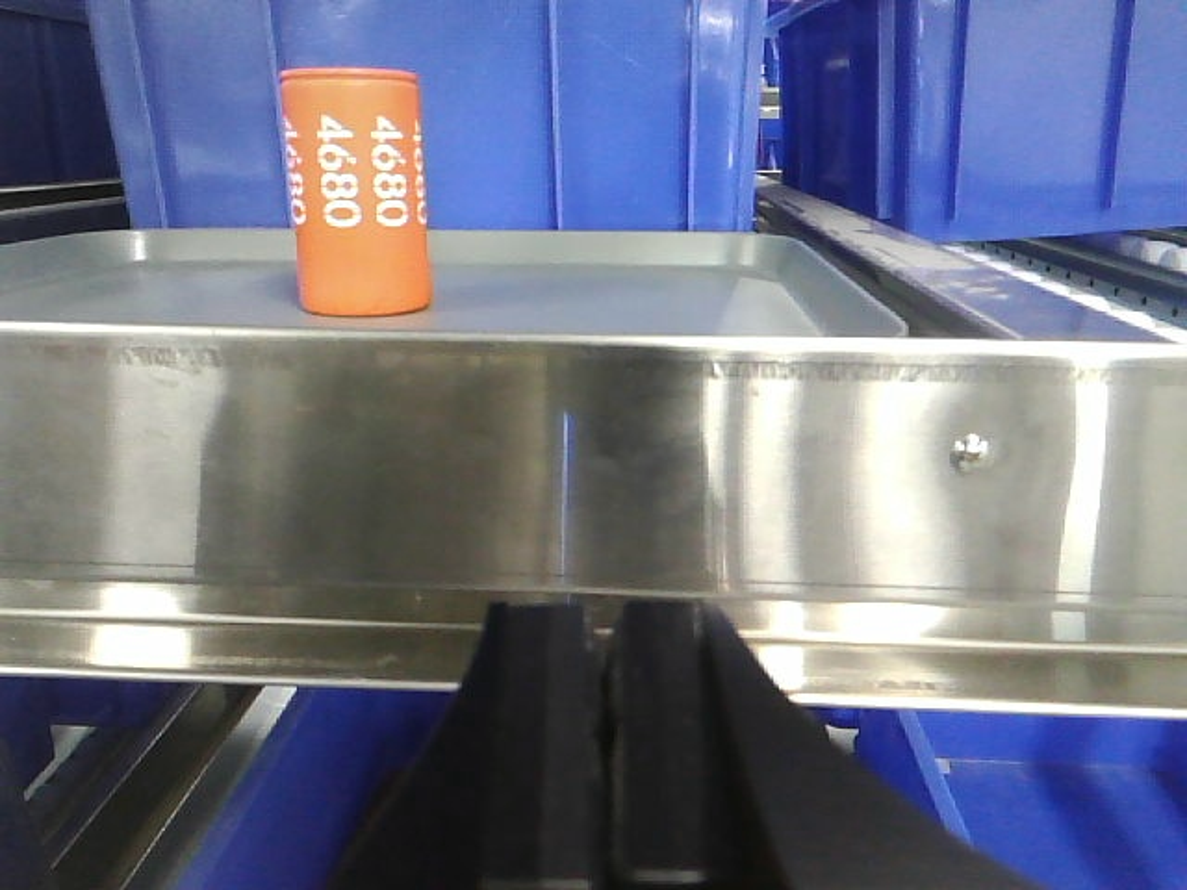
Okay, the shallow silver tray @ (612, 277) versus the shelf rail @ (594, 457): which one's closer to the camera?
the shelf rail
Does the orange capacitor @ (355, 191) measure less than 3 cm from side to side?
no
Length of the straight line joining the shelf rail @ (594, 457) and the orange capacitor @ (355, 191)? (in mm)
152 mm
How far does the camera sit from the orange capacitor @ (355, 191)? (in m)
0.305 m
